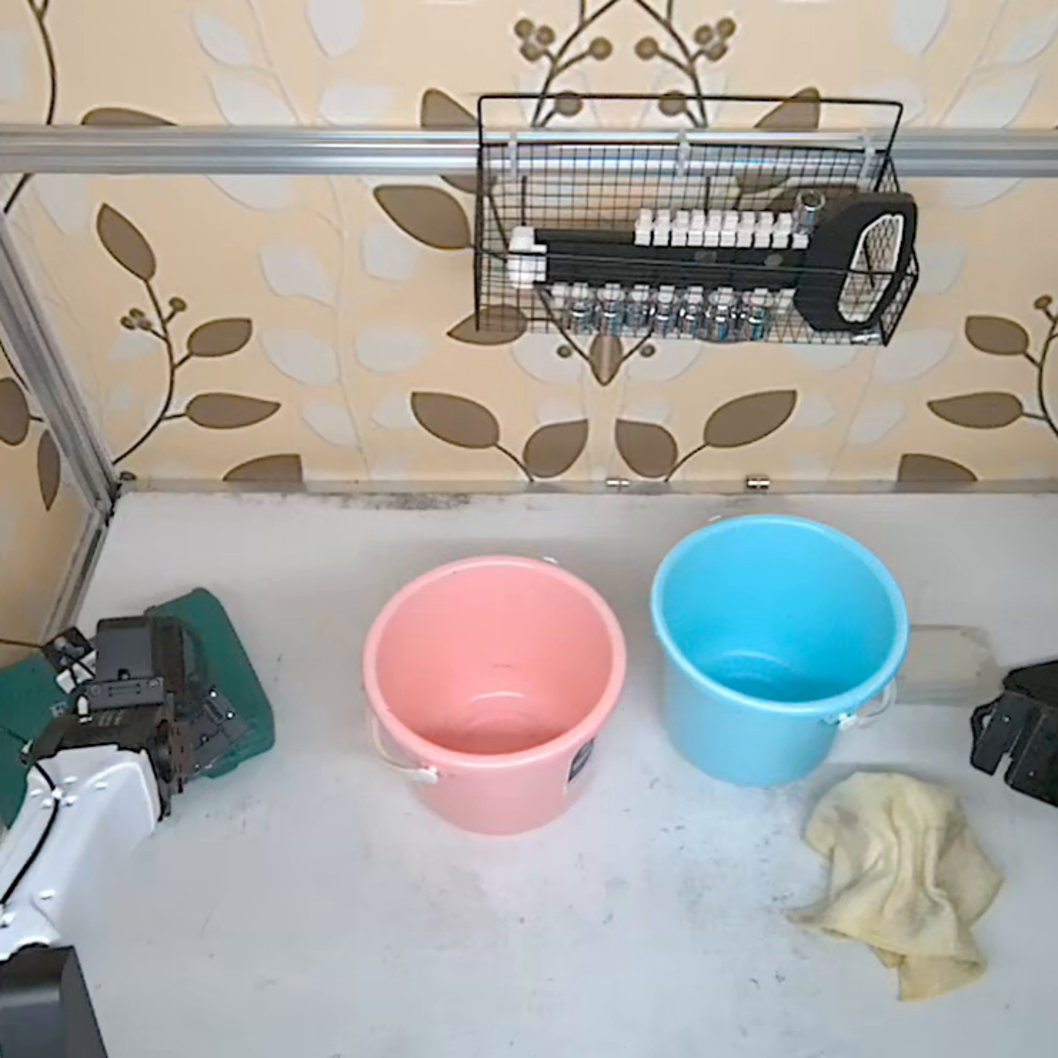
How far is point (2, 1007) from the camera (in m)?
0.427
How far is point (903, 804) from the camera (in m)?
0.877
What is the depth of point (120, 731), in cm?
62.8
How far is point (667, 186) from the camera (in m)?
0.941
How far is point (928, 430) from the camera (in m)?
1.199
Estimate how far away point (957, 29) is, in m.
0.867
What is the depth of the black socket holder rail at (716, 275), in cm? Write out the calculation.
Endpoints: (711, 208), (720, 342)
True size ≈ 11.5 cm
Size in pixels = √((720 − 711)² + (342 − 208)²) = 134 px
Focal length ≈ 1050 px
Distance from the camera = focal length × true size / size in pixels = 1050 × 11.5 / 134 = 90.1 cm
